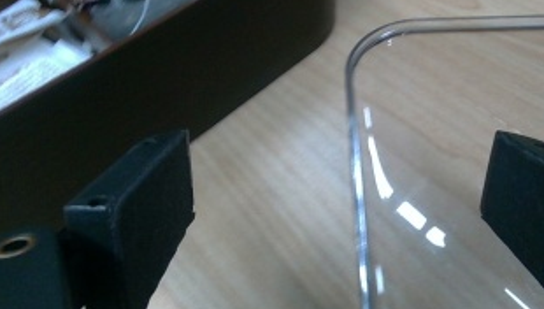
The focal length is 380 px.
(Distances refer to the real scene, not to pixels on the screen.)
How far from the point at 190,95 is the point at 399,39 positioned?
0.115 meters

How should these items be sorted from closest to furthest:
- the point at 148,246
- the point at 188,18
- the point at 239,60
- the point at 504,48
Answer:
1. the point at 148,246
2. the point at 188,18
3. the point at 239,60
4. the point at 504,48

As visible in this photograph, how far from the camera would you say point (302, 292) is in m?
0.135

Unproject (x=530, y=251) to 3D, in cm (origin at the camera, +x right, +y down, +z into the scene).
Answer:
(5.1, 1.9, 7.3)

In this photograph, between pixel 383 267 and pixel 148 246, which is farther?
pixel 383 267

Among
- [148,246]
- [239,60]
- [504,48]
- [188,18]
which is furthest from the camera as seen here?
[504,48]

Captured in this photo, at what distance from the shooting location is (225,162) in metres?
0.166

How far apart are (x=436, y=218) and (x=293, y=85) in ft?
0.293

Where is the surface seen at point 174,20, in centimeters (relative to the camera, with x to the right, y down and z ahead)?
(-3.2, -4.4, 12.5)

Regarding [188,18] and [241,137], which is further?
[241,137]

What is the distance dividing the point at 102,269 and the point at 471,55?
18.8 cm

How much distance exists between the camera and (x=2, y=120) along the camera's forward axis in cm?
10.9

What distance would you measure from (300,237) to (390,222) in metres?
0.035

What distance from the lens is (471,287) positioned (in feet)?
0.422

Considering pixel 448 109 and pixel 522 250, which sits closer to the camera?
pixel 522 250

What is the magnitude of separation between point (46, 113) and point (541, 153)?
0.127m

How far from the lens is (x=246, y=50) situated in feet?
0.521

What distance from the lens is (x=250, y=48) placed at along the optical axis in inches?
6.29

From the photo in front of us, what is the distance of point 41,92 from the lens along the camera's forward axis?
111 mm

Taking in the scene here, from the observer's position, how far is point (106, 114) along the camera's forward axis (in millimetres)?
131

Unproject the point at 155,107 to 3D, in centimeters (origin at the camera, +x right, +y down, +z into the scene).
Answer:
(-4.3, -1.7, 14.4)

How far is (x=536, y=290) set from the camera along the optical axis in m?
0.125

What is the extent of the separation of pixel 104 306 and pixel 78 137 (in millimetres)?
78
